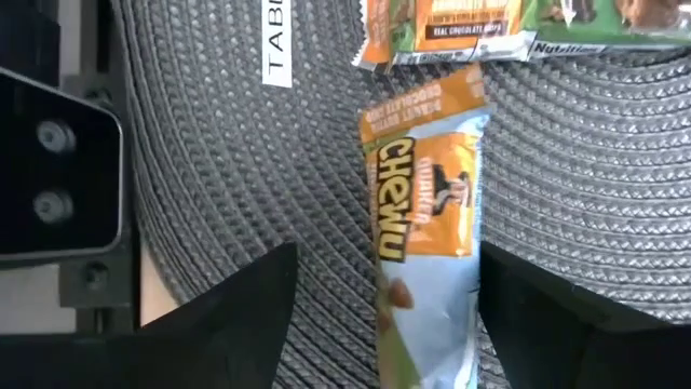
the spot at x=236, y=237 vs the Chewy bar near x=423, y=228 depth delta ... 2.7 cm.
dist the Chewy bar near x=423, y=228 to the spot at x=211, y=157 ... 7.2 cm.
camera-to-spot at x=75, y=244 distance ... 9.7 cm.
